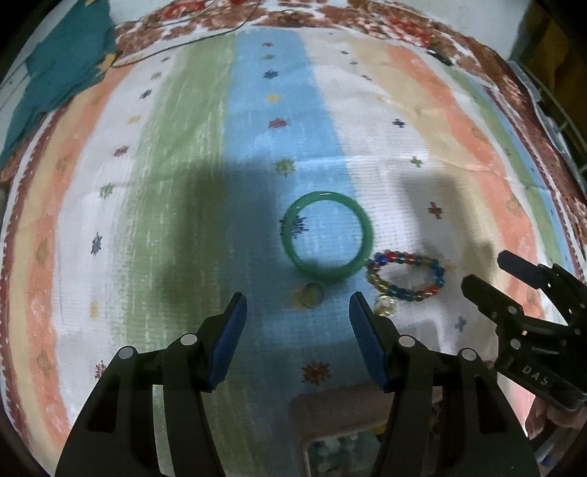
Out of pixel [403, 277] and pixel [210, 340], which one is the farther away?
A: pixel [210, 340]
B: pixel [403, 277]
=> B
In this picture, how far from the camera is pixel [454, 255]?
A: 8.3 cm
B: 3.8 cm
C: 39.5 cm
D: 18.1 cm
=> D
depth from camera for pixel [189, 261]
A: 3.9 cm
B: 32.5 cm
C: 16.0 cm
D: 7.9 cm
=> C
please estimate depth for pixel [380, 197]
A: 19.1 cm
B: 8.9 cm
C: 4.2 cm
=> A
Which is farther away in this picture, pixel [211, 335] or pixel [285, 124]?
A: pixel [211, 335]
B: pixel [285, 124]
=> B
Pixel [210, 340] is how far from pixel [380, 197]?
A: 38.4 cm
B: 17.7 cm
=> B
